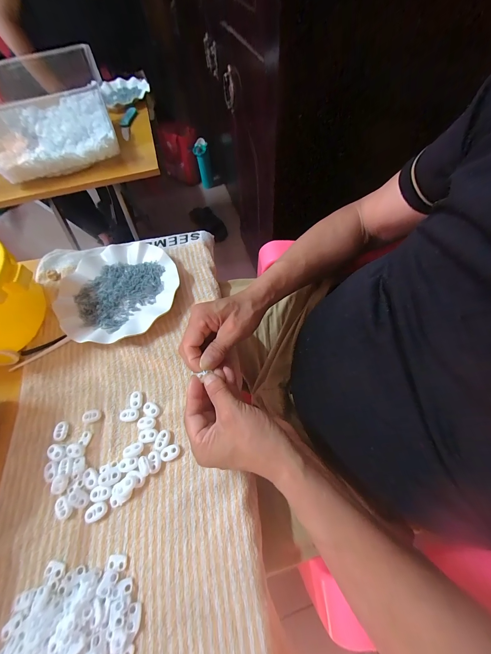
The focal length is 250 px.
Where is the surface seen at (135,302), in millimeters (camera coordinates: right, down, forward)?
(-174, -39, 394)

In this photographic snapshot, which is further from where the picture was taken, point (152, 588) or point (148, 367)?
point (148, 367)

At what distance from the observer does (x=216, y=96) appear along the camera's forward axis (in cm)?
110.9

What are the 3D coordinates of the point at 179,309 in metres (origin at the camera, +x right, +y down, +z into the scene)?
(-0.102, -0.027, 0.384)

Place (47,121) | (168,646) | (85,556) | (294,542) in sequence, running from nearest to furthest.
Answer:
(168,646)
(85,556)
(294,542)
(47,121)

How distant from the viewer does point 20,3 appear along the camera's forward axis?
721 mm

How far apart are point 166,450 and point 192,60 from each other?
4.488 feet

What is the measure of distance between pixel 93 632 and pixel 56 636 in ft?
0.095

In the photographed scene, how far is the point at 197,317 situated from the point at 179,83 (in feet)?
4.112

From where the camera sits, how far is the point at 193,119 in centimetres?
110.1

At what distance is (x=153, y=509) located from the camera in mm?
268

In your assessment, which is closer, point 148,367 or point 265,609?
point 265,609

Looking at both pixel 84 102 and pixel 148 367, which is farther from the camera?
pixel 84 102

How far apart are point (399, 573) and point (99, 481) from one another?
0.292 m

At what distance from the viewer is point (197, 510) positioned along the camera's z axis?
0.266 m

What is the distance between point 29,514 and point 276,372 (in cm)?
33.1

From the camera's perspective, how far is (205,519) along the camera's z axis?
0.261m

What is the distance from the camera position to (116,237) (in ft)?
3.483

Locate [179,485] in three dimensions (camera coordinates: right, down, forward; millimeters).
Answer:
(-73, 176, 277)

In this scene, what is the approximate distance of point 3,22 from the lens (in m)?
0.755

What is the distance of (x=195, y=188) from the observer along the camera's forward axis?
4.063ft

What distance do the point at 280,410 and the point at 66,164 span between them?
0.703 metres

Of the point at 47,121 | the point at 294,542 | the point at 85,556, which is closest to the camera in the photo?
the point at 85,556
